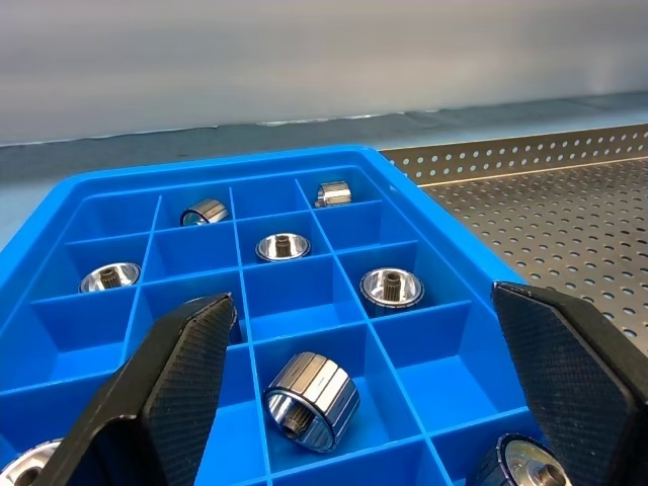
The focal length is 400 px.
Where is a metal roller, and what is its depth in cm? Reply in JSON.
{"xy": [311, 400], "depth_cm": 16.4}
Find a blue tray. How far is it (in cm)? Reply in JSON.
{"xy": [430, 367], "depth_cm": 22.0}
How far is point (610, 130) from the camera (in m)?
0.521
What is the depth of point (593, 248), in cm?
38.2
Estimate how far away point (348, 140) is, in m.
0.552
